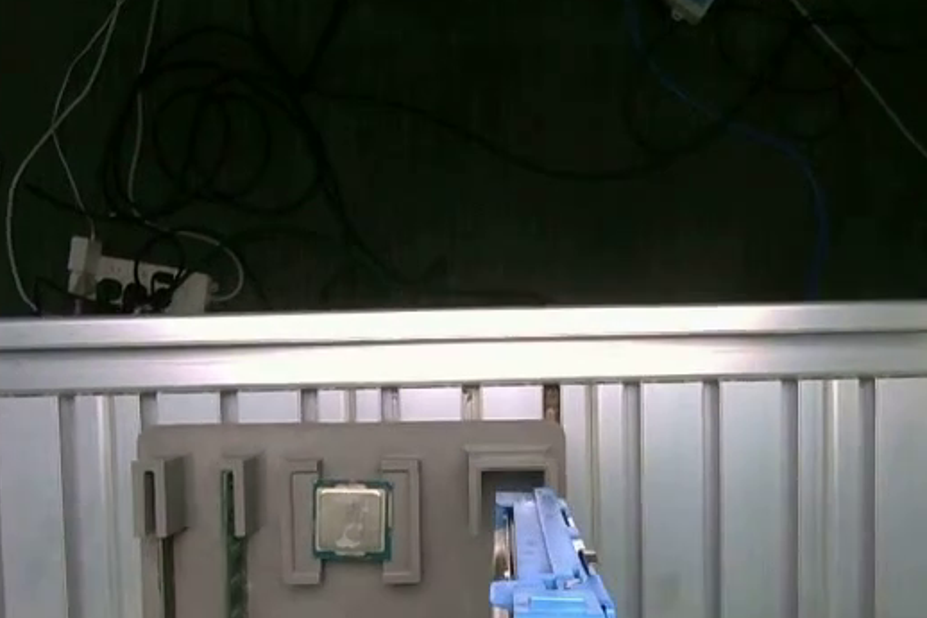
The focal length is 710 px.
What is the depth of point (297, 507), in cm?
33.2
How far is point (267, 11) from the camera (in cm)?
111.0
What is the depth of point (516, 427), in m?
0.343
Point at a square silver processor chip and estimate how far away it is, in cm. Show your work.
Position in the image: (351, 509)
Edge pixels: (352, 482), (352, 557)
Apparent span = 557 - 482 = 75 px
Physical span ≈ 3.5 cm
Depth = focal length * physical span / apparent span = 710 * 3.5 / 75 = 33.1 cm
